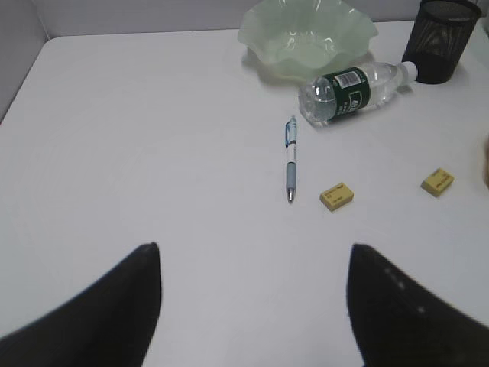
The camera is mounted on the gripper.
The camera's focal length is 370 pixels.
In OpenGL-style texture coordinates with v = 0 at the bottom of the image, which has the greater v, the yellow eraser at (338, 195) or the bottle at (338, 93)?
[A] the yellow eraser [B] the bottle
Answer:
[B]
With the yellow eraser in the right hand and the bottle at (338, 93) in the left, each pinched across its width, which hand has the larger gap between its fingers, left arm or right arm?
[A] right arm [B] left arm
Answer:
[B]
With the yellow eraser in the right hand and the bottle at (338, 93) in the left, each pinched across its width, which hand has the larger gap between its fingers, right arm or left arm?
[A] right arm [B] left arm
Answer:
[B]
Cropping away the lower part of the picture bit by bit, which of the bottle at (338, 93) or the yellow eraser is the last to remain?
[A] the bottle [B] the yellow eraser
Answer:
[A]
